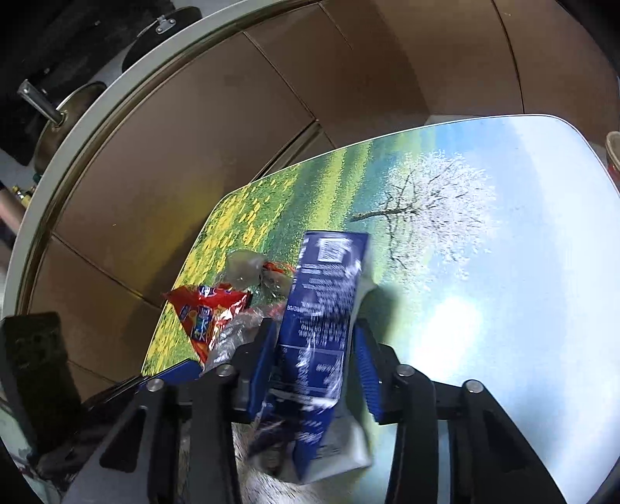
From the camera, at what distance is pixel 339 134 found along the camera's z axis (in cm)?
58.5

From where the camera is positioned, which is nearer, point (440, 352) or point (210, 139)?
point (440, 352)

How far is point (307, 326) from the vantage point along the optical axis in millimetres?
108

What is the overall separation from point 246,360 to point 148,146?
44.5 centimetres

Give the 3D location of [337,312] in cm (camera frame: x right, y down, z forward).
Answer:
(1.0, 2.2, 10.7)

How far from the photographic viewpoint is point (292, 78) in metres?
0.444

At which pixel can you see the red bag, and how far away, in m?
(209, 314), 0.212 m

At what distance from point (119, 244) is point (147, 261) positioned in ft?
0.235

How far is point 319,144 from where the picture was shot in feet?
1.829

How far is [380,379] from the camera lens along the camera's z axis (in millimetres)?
72

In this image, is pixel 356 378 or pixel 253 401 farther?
pixel 356 378

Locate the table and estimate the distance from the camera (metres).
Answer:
[503,271], 0.109 metres

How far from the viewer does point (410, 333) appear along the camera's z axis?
127mm

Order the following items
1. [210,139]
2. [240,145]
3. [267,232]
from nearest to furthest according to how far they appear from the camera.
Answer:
[267,232] → [210,139] → [240,145]

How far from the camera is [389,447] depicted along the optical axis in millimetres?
96

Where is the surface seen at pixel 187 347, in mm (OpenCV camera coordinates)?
(-157, 101, 252)

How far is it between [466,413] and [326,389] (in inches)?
2.31

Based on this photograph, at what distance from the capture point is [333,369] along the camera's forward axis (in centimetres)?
9.6

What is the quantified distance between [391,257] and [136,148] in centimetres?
45.4
